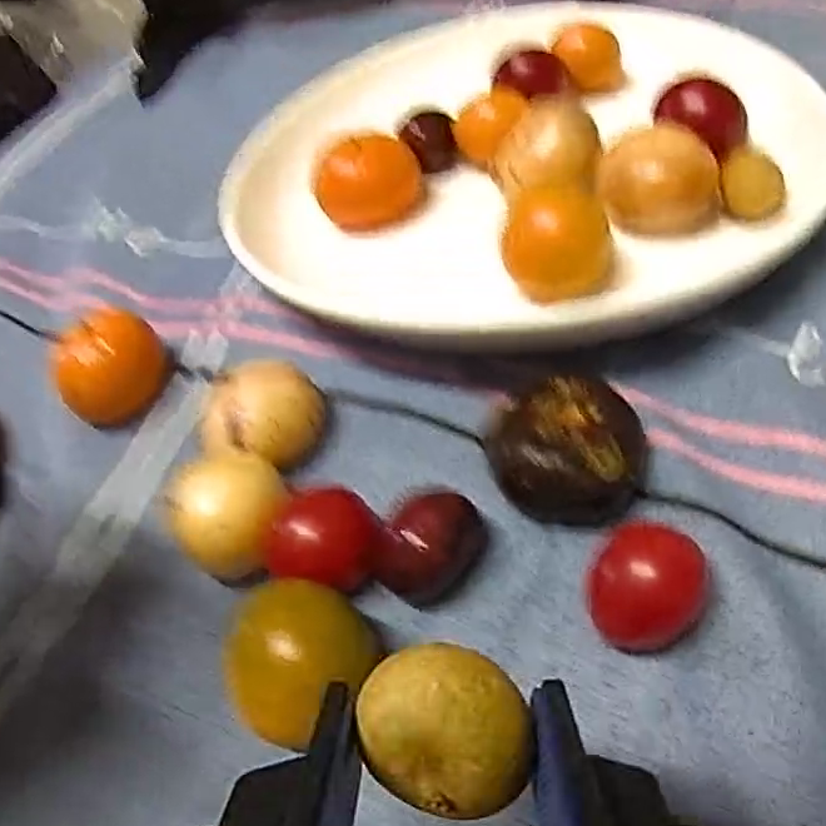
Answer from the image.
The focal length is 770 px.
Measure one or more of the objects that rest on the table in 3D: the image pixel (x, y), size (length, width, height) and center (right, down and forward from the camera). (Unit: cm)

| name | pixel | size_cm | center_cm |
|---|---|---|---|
| red tomato | [647, 585] | [2.9, 2.6, 2.1] | [5.7, 4.3, 17.7] |

